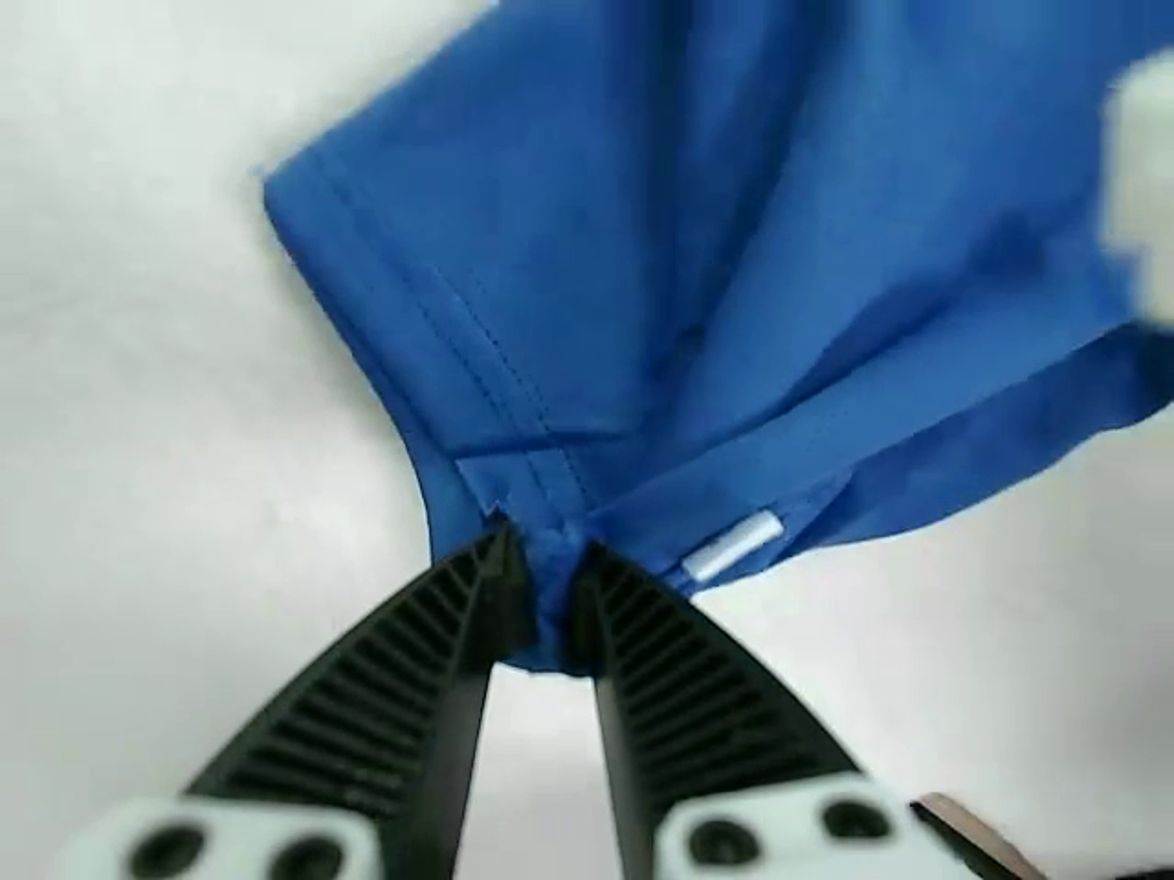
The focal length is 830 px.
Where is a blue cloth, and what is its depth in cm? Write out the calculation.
Pixel: (670, 270)
Edges: (379, 393), (1100, 112)
Span in pixels = sqrt((1100 - 379)^2 + (393 - 112)^2) = 774 px
Real span: about 15.5 cm
Distance from the camera = focal length * real span / span in pixels = 830 * 15.5 / 774 = 16.6 cm
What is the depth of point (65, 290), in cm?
18.8
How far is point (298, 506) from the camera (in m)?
0.206
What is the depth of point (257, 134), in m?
0.175
